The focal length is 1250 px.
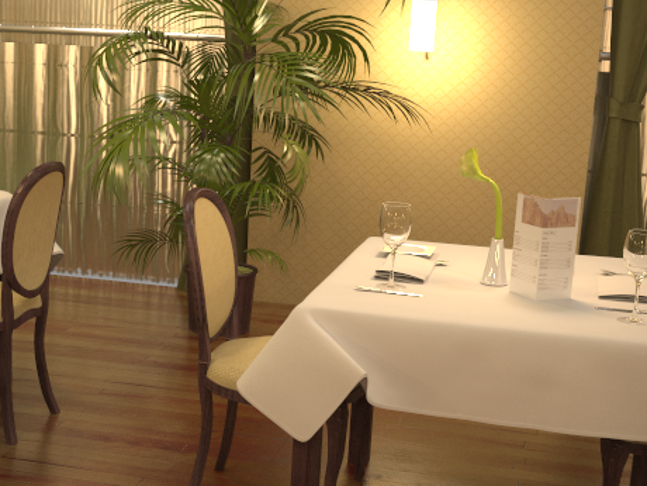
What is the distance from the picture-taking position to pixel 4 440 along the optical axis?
166 inches

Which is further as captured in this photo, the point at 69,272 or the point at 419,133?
the point at 69,272

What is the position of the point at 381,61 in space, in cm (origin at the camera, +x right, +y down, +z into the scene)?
(28, -88, 617)

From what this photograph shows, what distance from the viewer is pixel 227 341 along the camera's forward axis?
3.86 metres

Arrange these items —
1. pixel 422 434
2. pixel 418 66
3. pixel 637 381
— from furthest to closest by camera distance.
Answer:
pixel 418 66 → pixel 422 434 → pixel 637 381

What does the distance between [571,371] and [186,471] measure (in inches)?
59.5

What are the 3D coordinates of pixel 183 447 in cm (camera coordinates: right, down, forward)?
(-48, 71, 426)

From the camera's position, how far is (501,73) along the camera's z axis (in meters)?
6.07

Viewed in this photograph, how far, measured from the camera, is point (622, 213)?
6101 mm

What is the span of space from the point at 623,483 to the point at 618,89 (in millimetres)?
2386

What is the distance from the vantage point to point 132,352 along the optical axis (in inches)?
212

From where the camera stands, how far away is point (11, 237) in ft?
13.3

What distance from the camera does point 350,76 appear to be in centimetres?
622

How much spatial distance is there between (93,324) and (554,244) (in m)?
3.00

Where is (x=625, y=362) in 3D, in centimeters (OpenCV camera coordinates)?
(71, 29, 302)

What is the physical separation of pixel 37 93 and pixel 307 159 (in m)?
1.59

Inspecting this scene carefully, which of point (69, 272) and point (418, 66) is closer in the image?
point (418, 66)

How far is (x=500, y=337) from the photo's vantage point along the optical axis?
10.1 ft

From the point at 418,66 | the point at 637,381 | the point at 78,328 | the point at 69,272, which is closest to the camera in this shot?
the point at 637,381

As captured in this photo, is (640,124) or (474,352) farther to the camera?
(640,124)

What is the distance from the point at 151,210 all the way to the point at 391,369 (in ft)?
12.4

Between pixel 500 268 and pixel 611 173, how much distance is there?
107 inches

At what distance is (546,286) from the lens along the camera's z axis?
3393 millimetres
